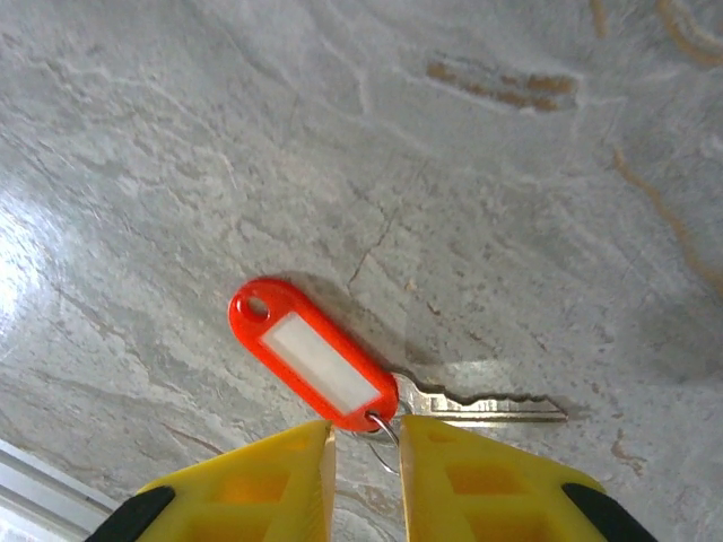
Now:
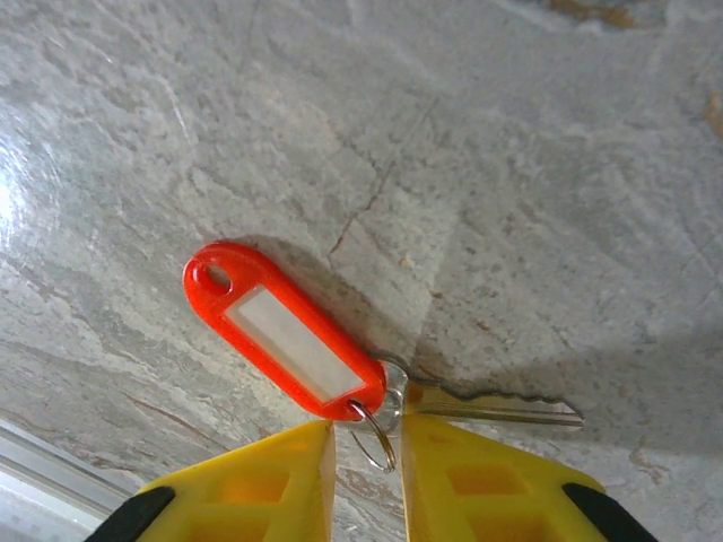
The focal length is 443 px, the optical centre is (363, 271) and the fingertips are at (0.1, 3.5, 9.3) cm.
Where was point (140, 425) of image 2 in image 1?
[175, 456]
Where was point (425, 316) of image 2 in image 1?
[428, 331]
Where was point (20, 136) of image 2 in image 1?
[106, 201]
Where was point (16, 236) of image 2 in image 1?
[88, 283]
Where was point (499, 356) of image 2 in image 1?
[491, 362]
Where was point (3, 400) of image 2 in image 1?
[48, 440]
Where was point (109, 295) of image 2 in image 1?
[160, 330]
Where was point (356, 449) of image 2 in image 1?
[374, 463]
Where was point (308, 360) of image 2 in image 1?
[332, 376]
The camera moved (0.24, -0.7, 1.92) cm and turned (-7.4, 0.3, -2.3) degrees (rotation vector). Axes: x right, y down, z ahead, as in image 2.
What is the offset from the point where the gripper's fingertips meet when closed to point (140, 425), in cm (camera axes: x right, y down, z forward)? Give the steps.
Same point in image 1: (175, 456)
Lens distortion: small
With the camera's turn undone = (175, 456) rotated by (7.4, -0.3, 2.3) degrees = (174, 385)
Parallax in y = 385 - 425 = -40 px
Pixels from centre = 385 - 271 = 114 px
Depth = (focal length * move down - pixels from centre * move ahead) / parallax = (443 * (-0.7) - 114 * 1.92) / (-40) = (-310.1 - 218.88) / (-40) = -528.98 / (-40) = 13.2 cm
Right of the camera = (x - centre x) * depth / focal length = (140 - 363) * 13.2 / 443 = -6.6 cm
Down from the camera = (y - centre y) * depth / focal length = (425 - 271) * 13.2 / 443 = 4.6 cm
Offset = (right, down, depth) - fingertips = (-6.6, 4.6, 13.2) - (0.1, 3.5, 9.3) = (-6.7, 1.1, 3.9) cm
Between the fingers? no
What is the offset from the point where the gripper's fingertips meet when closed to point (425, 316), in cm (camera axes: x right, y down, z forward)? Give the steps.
Same point in image 1: (428, 331)
Lens distortion: small
With the camera's turn undone = (428, 331) rotated by (7.4, -0.3, 2.3) degrees = (424, 276)
Parallax in y = 276 - 316 = -40 px
Pixels from centre = 276 - 271 = 5 px
Depth = (focal length * move down - pixels from centre * move ahead) / parallax = (443 * (-0.7) - 5 * 1.92) / (-40) = (-310.1 - 9.6) / (-40) = -319.7 / (-40) = 8.0 cm
Right of the camera = (x - centre x) * depth / focal length = (425 - 363) * 8.0 / 443 = 1.1 cm
Down from the camera = (y - centre y) * depth / focal length = (316 - 271) * 8.0 / 443 = 0.8 cm
Offset = (right, down, depth) - fingertips = (1.1, 0.8, 8.0) - (0.1, 3.5, 9.3) = (1.0, -2.7, -1.3) cm
Between the fingers? no
